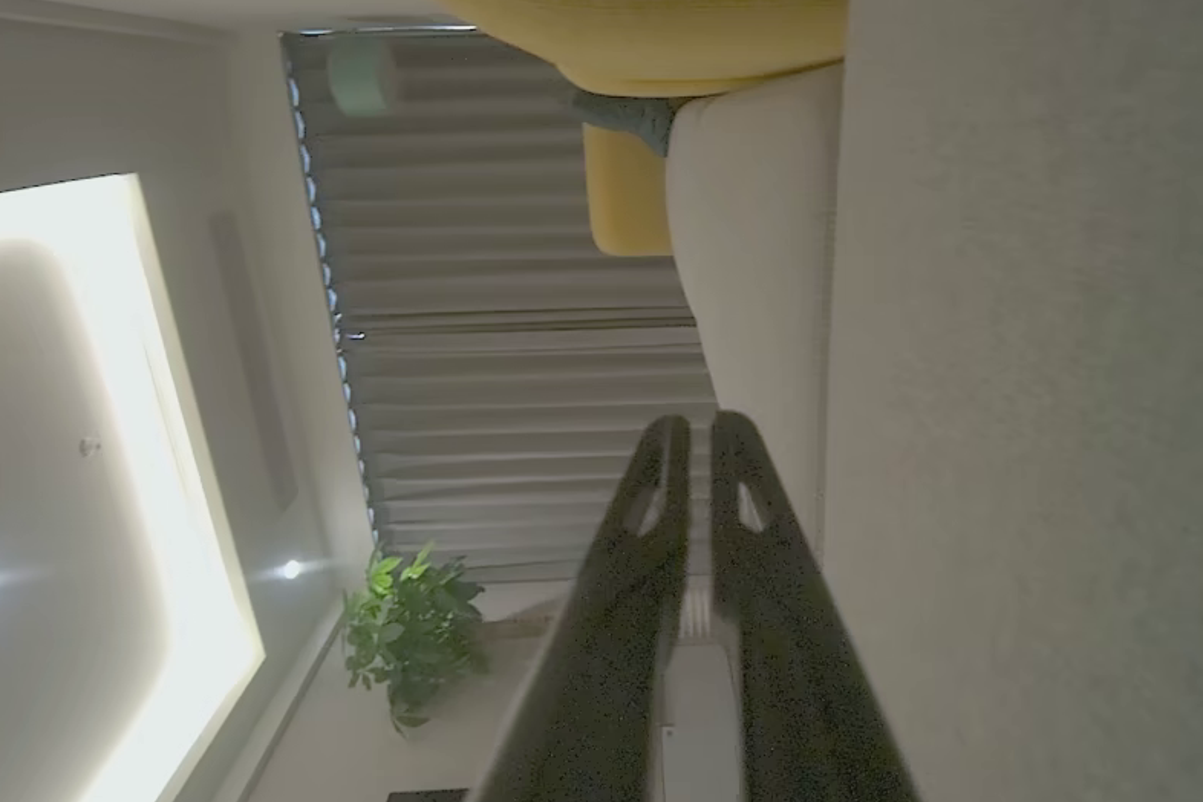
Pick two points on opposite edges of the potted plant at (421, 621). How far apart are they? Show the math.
Actual span ≈ 75.6 cm
Opposite edges: (351, 683), (469, 580)
Apparent span = √((469 - 351)² + (683 - 580)²) = 157 px
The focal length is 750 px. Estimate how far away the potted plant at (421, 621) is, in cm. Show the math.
Distance = focal length · actual span / apparent span = 750 · 75.6 / 157 = 361.1 cm
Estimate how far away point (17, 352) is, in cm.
229.4
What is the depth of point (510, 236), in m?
3.85
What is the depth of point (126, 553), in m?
2.75
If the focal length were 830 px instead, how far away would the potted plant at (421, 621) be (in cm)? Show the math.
Distance = focal length · actual span / apparent span = 830 · 75.6 / 157 = 399.7 cm
